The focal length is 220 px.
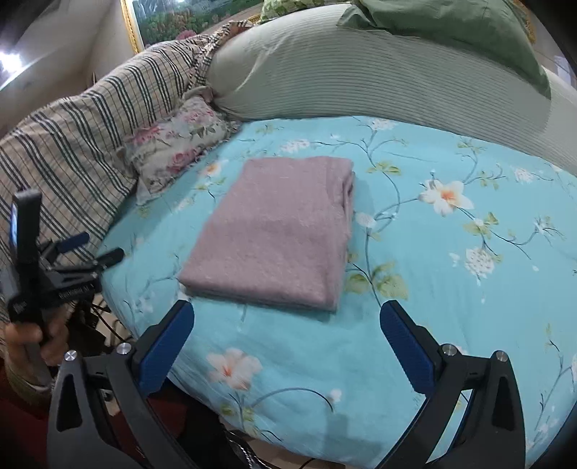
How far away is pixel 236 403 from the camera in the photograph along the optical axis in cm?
18.6

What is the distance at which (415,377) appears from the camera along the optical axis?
6.7cm

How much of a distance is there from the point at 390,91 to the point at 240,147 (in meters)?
0.467

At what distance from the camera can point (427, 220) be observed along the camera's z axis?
0.294 metres

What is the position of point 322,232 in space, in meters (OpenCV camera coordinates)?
(0.045, -0.008, 0.266)

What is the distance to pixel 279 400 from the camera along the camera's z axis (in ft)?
0.593

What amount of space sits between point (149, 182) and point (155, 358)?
2.054 feet

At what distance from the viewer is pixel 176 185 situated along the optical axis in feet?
1.793

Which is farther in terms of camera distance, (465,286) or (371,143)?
(371,143)

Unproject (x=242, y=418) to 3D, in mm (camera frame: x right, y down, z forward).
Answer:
(-47, 192, 175)

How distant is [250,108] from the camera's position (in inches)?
26.62

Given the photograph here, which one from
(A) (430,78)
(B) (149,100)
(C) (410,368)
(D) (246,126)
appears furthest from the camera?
(D) (246,126)

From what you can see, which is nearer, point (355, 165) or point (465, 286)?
point (465, 286)

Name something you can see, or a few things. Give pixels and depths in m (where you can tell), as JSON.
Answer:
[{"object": "long pale green bolster", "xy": [360, 75], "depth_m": 0.455}, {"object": "turquoise flowered bedspread", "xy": [450, 288], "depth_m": 0.208}, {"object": "plaid blanket", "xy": [83, 133]}, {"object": "mauve cloth", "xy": [277, 231], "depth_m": 0.288}, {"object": "small flowered pillow", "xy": [177, 141], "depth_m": 0.587}, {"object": "darker green pillow", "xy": [454, 32]}]

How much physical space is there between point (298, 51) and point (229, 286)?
64.1cm

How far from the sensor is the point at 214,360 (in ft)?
0.724

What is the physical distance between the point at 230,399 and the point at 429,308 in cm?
24.4

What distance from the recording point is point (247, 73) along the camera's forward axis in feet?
1.884
